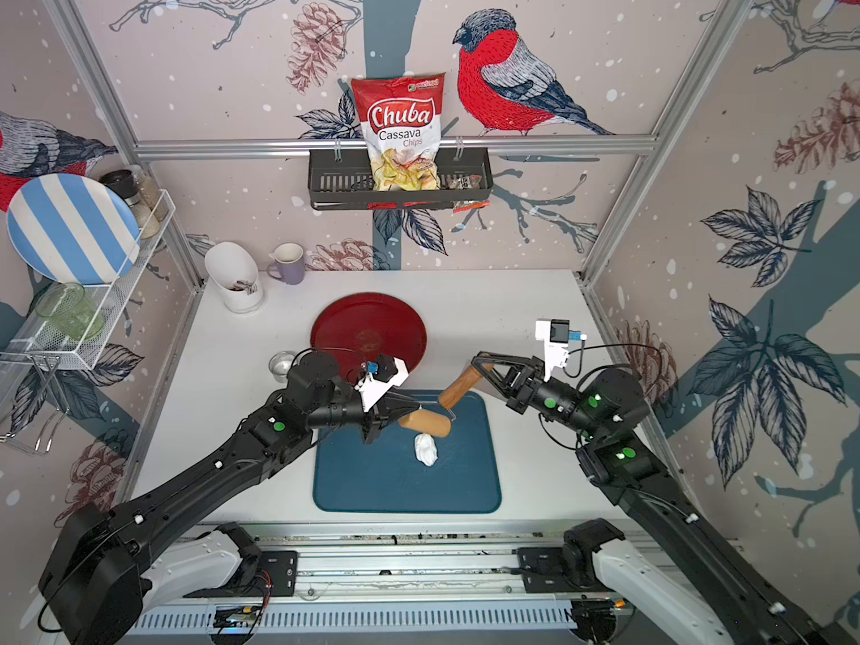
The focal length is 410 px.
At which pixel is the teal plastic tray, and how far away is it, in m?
(439, 453), 0.877 m
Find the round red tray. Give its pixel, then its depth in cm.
(354, 329), 111.2 cm
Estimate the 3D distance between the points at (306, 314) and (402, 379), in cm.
58.4
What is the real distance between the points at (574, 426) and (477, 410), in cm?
35.4
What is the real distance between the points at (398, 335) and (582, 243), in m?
0.628
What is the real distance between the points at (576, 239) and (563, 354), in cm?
73.4
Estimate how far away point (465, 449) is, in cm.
89.1
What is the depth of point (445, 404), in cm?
69.5
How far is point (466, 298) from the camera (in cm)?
119.1
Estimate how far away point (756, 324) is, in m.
0.734
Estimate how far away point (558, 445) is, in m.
0.632
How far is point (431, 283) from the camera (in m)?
1.233
